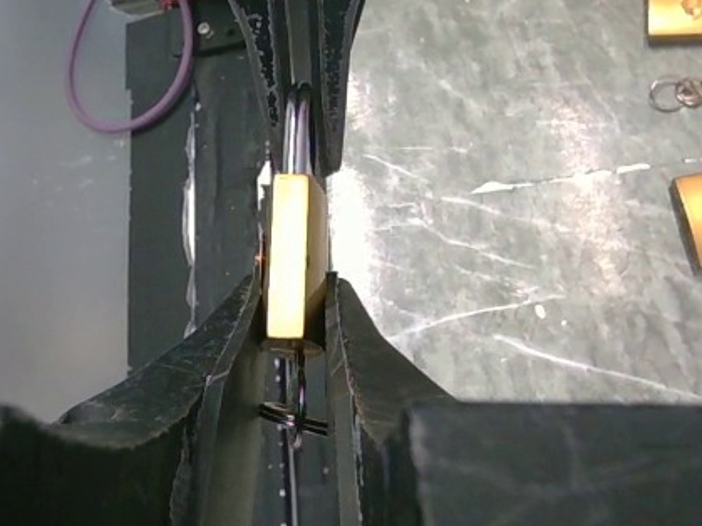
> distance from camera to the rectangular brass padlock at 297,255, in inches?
4.8 in
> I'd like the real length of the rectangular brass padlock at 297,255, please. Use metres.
0.031 m
